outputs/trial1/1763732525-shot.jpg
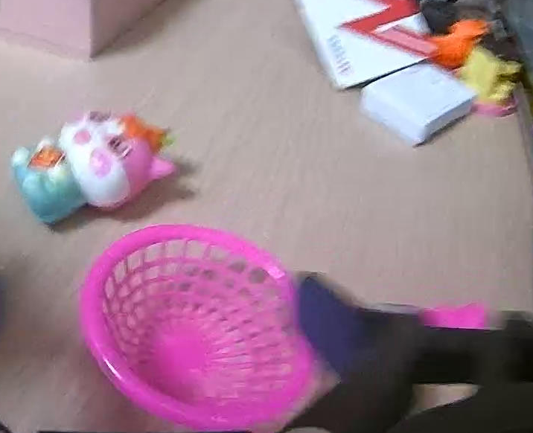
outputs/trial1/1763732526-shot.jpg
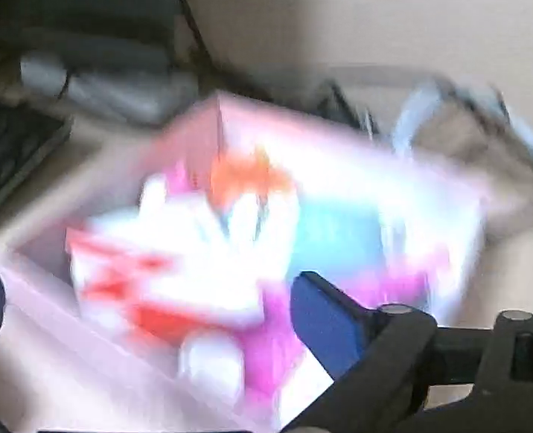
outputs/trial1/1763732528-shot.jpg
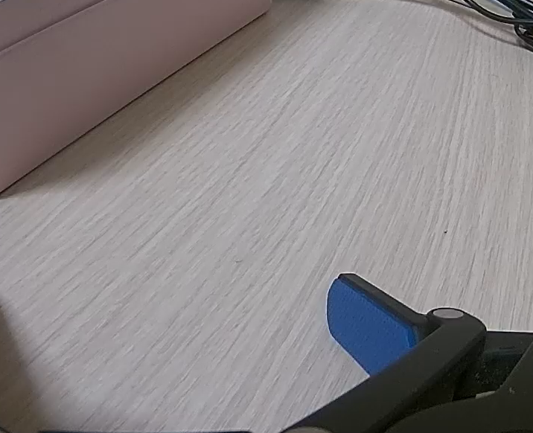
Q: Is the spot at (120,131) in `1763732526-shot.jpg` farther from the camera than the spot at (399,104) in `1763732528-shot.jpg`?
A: yes
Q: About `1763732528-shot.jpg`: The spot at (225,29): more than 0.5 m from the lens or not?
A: no
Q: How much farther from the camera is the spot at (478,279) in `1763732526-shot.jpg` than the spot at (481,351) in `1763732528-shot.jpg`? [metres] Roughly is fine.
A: 0.26 m
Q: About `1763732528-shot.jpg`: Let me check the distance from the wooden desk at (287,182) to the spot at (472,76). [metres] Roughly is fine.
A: 0.15 m
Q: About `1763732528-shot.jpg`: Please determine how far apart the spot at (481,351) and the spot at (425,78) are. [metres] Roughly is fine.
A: 0.21 m
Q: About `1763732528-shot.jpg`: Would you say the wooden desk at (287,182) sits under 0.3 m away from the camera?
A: yes
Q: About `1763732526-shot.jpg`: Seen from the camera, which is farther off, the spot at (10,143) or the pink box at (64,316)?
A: the spot at (10,143)
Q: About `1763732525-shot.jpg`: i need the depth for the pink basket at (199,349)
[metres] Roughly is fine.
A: 0.20 m
